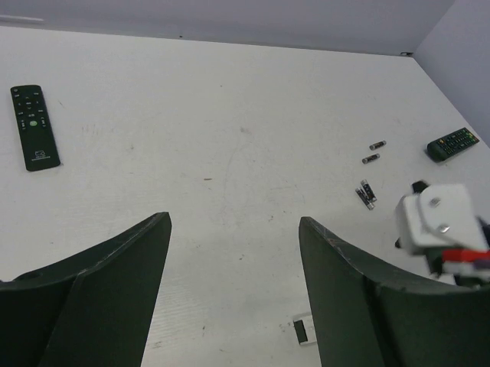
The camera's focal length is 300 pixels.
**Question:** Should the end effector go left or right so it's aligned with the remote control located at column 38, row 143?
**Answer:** left

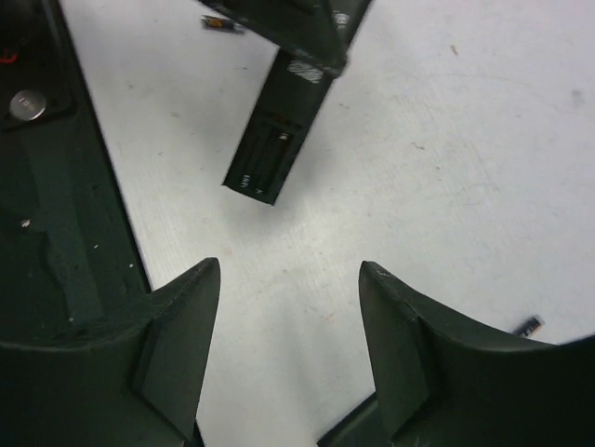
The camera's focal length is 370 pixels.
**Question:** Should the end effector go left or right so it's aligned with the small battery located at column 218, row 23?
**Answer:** left

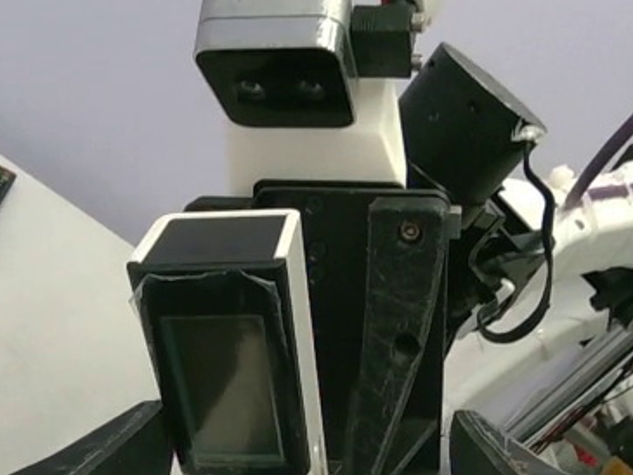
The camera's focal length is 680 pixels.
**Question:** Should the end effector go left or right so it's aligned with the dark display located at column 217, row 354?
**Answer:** left

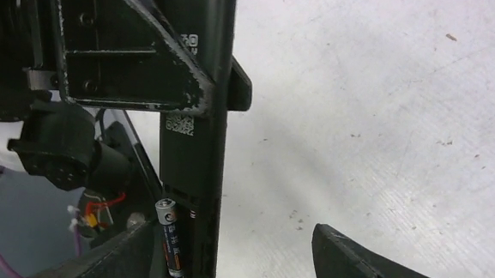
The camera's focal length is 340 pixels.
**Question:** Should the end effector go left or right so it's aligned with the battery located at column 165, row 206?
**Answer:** left

